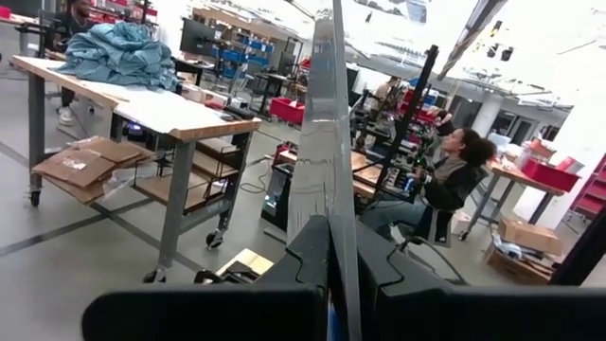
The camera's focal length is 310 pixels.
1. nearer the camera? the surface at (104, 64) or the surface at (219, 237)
The surface at (104, 64).
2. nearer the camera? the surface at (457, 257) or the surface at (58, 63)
The surface at (58, 63).
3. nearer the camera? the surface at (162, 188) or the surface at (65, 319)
The surface at (65, 319).
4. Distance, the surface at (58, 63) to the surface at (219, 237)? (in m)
About 1.47 metres.
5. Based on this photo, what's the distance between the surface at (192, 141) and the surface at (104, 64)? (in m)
About 0.76 metres.
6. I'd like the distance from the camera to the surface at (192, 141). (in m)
About 1.52 metres.
